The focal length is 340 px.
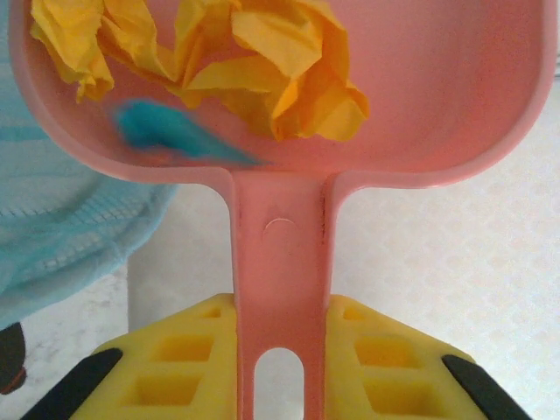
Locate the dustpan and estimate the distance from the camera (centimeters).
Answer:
(455, 106), 11.1 centimeters

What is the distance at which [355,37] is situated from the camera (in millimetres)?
114

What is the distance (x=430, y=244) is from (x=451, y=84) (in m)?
0.57

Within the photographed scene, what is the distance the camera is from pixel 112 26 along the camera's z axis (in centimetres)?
9.3

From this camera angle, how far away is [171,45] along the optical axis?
110 millimetres

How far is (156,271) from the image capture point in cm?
69.1

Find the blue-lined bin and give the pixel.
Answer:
(61,235)

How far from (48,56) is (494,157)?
0.378 feet

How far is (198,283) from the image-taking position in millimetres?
679

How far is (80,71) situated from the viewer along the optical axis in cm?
8.8

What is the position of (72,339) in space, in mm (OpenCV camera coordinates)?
(-295, 187, 484)

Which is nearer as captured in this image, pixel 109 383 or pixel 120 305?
pixel 109 383

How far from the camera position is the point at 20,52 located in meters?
0.08

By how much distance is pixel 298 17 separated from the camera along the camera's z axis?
86 mm

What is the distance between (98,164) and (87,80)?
2.7cm

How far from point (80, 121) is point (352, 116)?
0.247ft

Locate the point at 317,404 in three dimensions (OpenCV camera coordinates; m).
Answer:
(0.010, 0.049, 0.085)

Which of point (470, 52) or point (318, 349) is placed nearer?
point (318, 349)
